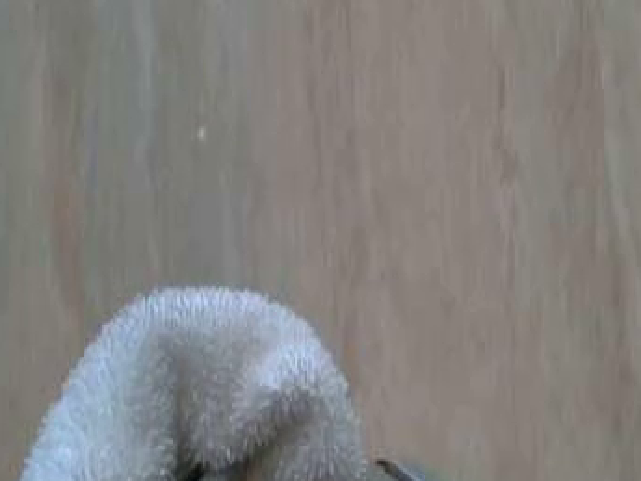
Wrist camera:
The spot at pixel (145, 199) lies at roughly 12.3 inches from the camera.
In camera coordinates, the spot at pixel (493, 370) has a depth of 12.9 inches.
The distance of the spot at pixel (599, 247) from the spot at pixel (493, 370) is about 2.9 inches.
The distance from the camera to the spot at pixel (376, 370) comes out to 12.8 inches.
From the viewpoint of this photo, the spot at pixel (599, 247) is 13.1 inches away.
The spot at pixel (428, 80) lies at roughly 13.1 inches from the camera.
